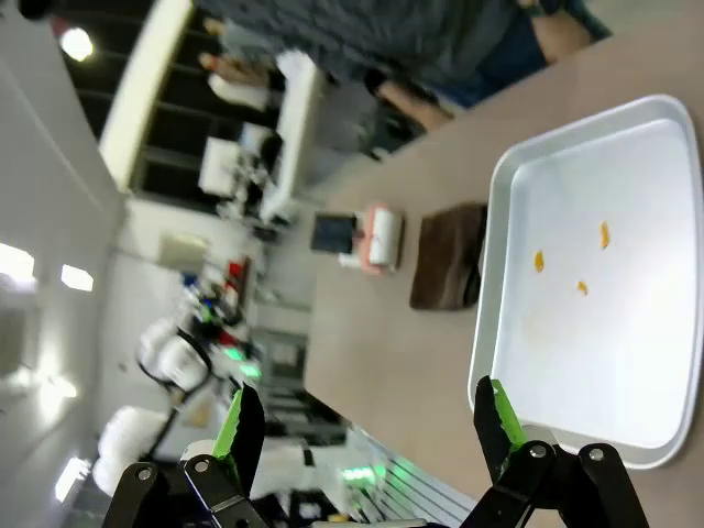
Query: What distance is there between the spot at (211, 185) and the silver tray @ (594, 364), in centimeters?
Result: 541.3 cm
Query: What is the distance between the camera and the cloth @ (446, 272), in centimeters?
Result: 61.3 cm
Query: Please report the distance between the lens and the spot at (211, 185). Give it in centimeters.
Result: 515.6 cm
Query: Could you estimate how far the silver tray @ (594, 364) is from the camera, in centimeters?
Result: 35.8 cm
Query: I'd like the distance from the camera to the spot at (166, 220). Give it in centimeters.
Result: 548.7 cm
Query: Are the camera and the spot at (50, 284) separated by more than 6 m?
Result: nope
